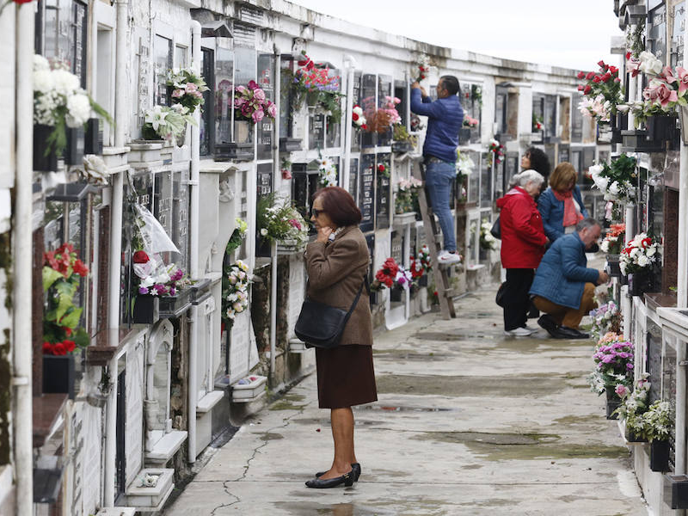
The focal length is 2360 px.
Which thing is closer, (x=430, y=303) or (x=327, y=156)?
(x=327, y=156)

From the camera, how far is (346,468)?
13506mm

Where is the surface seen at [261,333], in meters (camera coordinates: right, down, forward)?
(-0.66, 0.60, 18.82)

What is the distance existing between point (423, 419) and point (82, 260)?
7224mm

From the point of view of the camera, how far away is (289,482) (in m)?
13.9

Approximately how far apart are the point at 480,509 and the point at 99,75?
11.2 feet

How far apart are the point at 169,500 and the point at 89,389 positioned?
301 centimetres

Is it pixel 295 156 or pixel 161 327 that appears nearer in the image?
pixel 161 327

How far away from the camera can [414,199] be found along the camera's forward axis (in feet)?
91.3

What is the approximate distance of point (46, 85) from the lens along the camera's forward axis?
7787mm

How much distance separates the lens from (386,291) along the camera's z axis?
26.2 m

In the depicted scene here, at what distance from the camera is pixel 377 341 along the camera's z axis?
24.5 m

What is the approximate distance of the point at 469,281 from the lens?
108 ft

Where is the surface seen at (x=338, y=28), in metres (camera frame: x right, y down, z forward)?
(-0.05, -2.13, 21.93)

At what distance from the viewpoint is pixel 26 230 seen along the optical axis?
7.64 metres

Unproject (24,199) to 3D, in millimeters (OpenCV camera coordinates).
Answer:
(-1027, -189, 7586)

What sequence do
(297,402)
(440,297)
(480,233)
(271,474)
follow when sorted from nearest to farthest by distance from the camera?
(271,474), (297,402), (440,297), (480,233)

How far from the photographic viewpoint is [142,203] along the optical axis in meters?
12.5

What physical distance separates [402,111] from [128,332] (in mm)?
16178

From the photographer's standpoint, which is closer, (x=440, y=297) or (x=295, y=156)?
(x=295, y=156)

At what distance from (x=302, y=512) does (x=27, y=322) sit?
5.21 meters

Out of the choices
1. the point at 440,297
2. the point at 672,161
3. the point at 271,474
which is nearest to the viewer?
the point at 672,161

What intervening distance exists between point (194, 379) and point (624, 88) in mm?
3727
